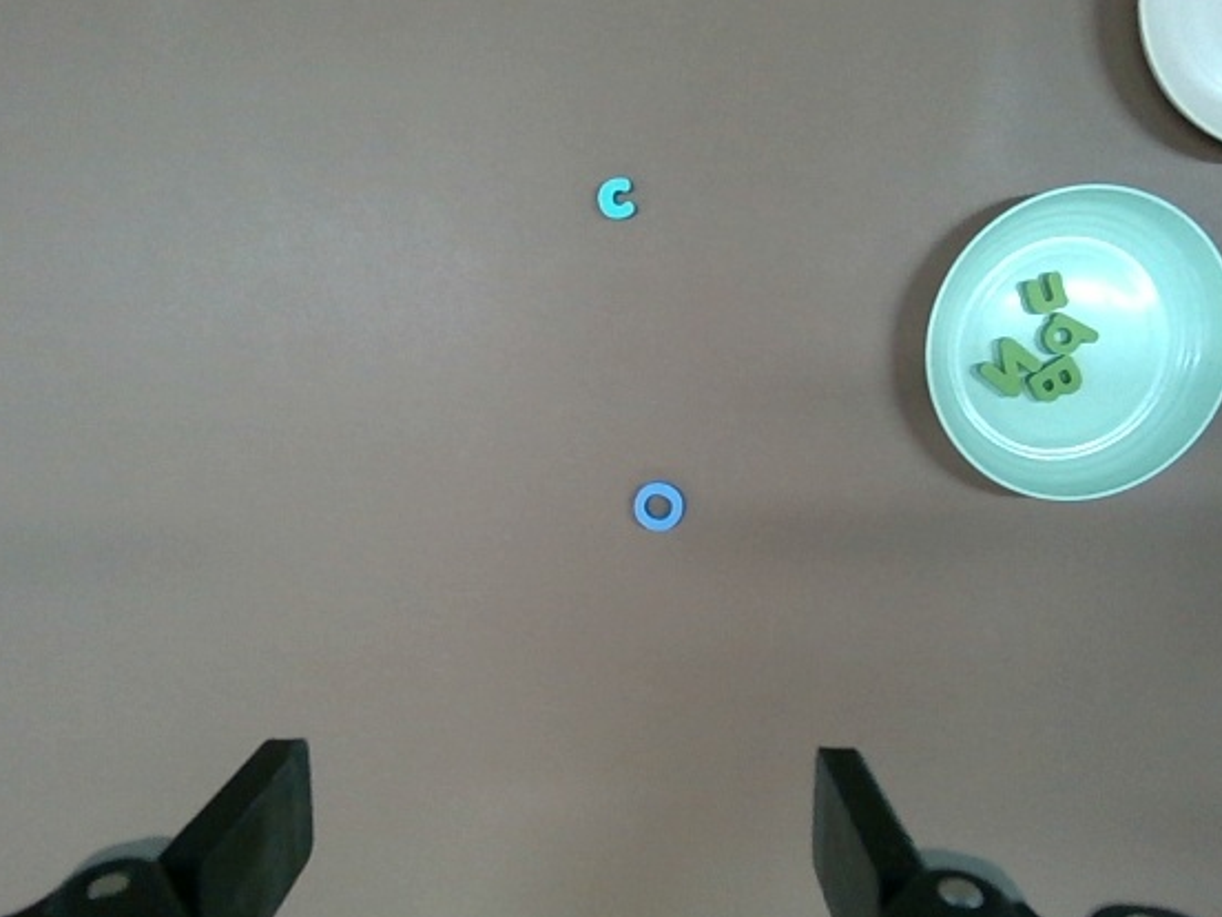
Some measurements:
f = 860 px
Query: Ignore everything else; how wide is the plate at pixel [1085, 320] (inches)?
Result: approx. 7.8 inches
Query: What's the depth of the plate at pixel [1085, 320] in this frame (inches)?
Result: approx. 21.8 inches
